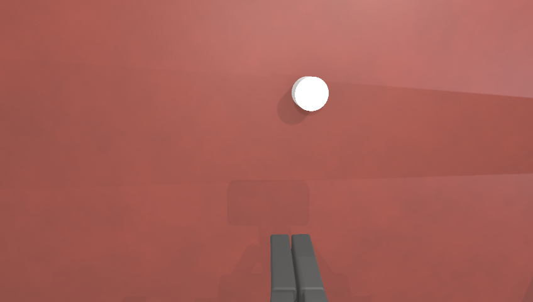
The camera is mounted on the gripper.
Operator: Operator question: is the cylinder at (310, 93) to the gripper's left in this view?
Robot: nope
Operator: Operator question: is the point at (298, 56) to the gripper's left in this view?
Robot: nope
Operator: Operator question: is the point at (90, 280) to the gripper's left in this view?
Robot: yep
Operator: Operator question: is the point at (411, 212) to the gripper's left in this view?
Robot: nope
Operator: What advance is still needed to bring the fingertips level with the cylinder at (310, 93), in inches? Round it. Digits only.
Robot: 7
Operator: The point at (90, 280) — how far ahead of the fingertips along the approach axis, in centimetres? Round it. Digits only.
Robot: 19
